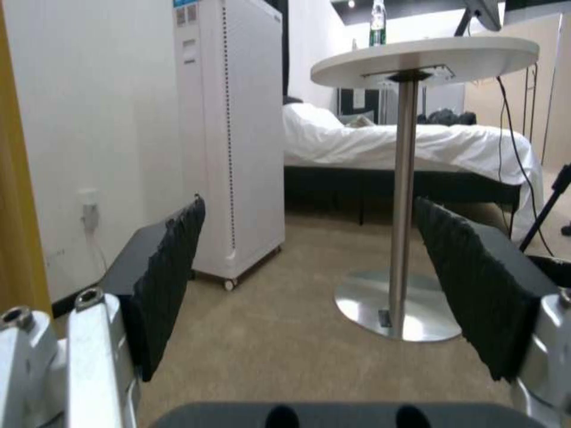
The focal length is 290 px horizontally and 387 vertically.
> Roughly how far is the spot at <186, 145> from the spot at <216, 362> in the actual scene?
about 0.731 m
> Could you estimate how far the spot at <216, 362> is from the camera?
about 0.942 m
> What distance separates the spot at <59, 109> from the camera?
about 1.144 m
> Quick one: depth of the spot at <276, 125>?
about 1.562 m
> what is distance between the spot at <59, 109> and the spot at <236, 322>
about 0.948 m
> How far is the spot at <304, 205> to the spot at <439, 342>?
about 1.855 m
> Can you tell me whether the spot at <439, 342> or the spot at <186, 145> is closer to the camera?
the spot at <439, 342>
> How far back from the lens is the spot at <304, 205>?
about 2.780 m
